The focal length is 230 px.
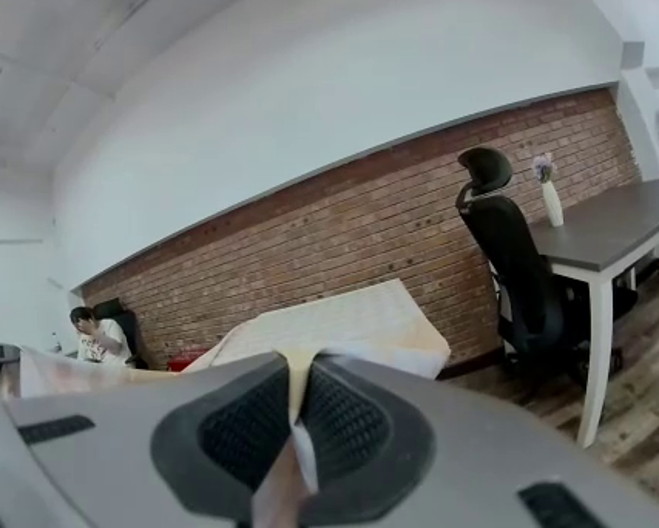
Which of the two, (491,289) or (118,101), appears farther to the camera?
(118,101)

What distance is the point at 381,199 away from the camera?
1.32m

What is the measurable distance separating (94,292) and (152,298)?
1.16m

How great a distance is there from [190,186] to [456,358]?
2086mm

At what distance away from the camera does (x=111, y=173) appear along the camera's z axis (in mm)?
1532

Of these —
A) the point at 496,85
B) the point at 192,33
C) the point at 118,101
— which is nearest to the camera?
the point at 496,85

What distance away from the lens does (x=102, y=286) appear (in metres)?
1.92

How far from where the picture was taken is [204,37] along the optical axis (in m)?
1.21

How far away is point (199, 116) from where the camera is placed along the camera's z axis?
130.6 cm

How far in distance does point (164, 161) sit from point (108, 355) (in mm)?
1673

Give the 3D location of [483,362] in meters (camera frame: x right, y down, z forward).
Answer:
(0.988, 0.636, 1.348)

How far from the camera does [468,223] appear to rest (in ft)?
3.17

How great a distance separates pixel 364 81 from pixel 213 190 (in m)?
1.16

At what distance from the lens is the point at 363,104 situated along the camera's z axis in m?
1.14

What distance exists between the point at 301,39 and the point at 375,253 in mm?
1478

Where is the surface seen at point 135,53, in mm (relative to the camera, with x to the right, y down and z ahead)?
(-1693, -1854, 1163)

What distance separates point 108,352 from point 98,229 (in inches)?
47.67

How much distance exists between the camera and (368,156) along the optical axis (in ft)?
4.27

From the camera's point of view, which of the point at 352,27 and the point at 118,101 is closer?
the point at 352,27

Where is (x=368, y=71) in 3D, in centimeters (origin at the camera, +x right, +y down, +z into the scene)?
(25.4, -109.9, 110.2)

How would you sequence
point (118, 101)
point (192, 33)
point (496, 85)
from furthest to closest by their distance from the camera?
point (118, 101) > point (192, 33) > point (496, 85)

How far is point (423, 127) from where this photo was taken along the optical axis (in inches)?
43.62

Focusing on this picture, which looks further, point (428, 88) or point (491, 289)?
point (491, 289)
